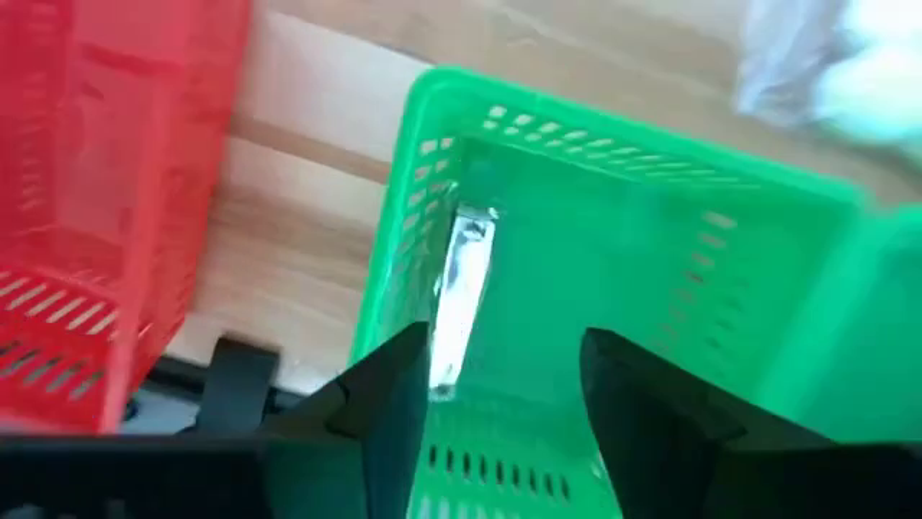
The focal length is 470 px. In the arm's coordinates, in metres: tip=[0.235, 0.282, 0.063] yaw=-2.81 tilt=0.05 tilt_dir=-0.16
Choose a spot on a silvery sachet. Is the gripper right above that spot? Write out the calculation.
Silvery sachet: pixel (464, 289)
Spot straight below the gripper: (498, 250)
Offset right in the picture ~ -0.012 m
Offset up in the picture ~ -0.012 m
Picture right, in the arm's axes = (cos(yaw), sin(yaw)) = (cos(-2.81), sin(-2.81)) = (-0.946, -0.326)
Picture up, in the arm's axes = (-sin(yaw), cos(yaw)) = (0.326, -0.946)
Move = offset right * picture right + offset up * picture up = -0.012 * (-0.946, -0.326) + (-0.012) * (0.326, -0.946) = (0.007, 0.015) m
New position = tip + move = (0.235, 0.282) + (0.007, 0.015) = (0.242, 0.297) m
Length of the move = sqrt(0.007**2 + 0.015**2) = 0.017 m
Lined up (within 0.02 m)? 0.017 < 0.02, so yes
